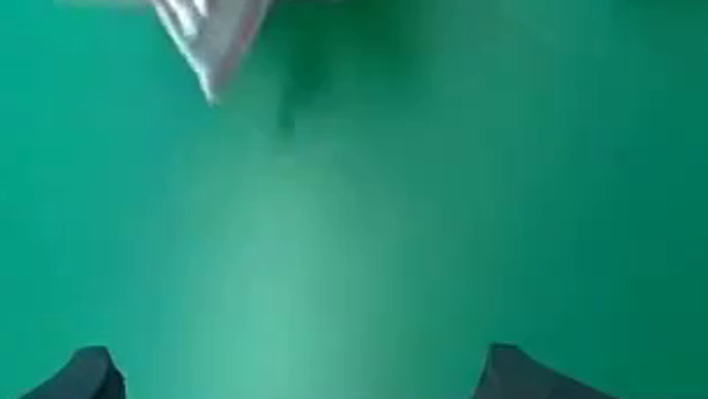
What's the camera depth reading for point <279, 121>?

13.9 inches.

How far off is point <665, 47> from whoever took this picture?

Estimated at 13.2 inches.

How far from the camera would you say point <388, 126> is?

That's 13.6 inches.

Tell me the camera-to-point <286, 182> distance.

13.6 inches, roughly.

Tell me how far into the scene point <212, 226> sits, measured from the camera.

Roughly 13.6 inches.

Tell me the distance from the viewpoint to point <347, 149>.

That's 13.6 inches.

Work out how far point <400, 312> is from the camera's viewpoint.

Approximately 12.8 inches.

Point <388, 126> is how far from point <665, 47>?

Around 4.5 inches.

